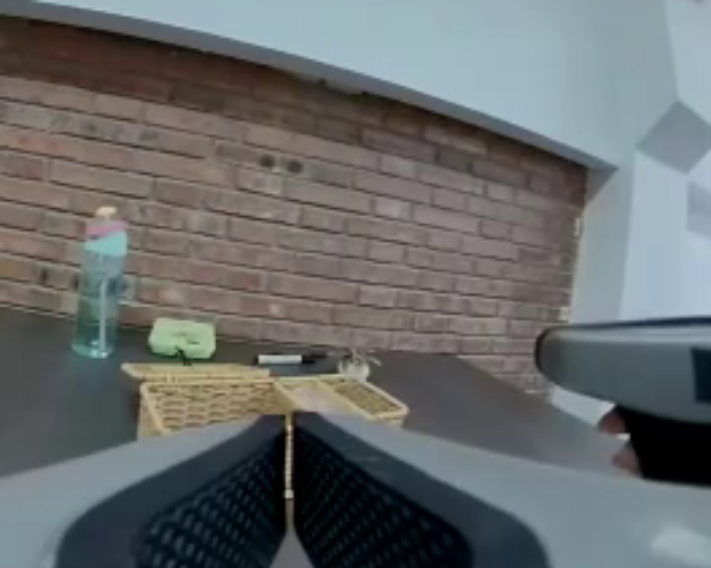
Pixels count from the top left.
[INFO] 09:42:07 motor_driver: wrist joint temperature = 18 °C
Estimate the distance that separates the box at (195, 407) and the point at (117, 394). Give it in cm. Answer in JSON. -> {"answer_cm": 19.1}
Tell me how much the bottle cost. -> I can't tell the bottle's price from the photo.
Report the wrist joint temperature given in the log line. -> The logged wrist joint temperature is 18 °C.
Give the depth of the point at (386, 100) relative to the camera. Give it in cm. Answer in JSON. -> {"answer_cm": 103.8}
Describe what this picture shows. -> A gripper reaches over a dark surface in front of a brick wall, with a wicker basket, a clear teal bottle, a green object and a marker-like item in view.
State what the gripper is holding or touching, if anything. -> The gripper's jaws seem to be closed on a thin, tan edge or strip at the wicker basket.
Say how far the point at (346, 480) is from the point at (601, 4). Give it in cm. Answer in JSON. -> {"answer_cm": 177.3}
